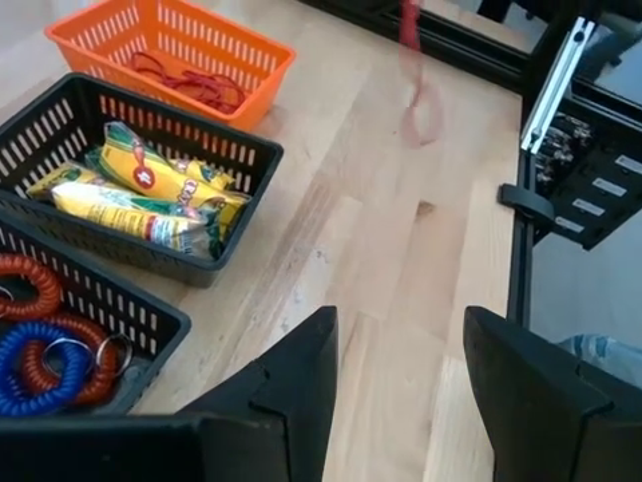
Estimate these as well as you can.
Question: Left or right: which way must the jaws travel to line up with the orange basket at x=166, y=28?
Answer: left

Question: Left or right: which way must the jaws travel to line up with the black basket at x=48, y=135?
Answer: left

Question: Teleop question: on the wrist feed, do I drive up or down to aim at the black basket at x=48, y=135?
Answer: up

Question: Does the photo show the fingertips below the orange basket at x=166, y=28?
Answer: yep

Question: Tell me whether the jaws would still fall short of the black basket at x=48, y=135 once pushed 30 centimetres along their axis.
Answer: nope

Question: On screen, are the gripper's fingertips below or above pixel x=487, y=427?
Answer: above

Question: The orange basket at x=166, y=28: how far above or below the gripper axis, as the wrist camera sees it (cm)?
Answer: 10.7 centimetres up

